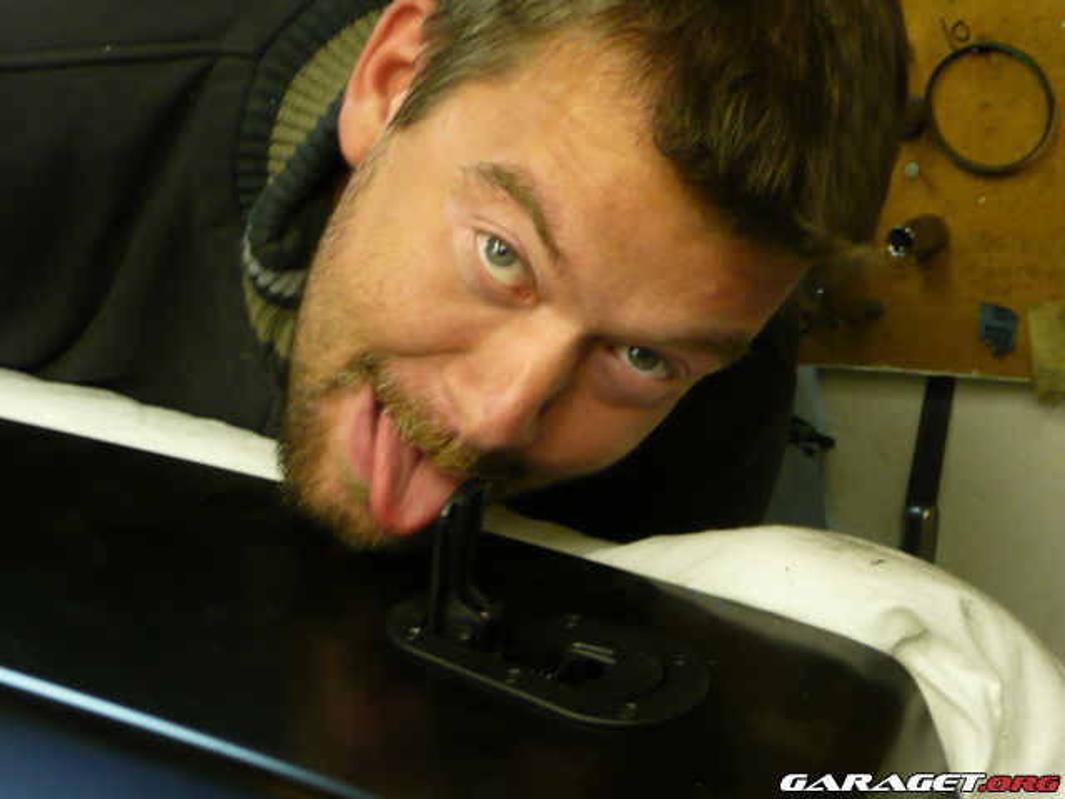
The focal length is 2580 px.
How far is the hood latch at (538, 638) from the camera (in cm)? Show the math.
Edge pixels: (440, 513), (691, 711)
Physical size ≈ 11.1 cm
Apparent size = √((691 − 440)² + (711 − 513)²) = 320 px
Depth = focal length × physical size / apparent size = 2580 × 11.1 / 320 = 89.5 cm
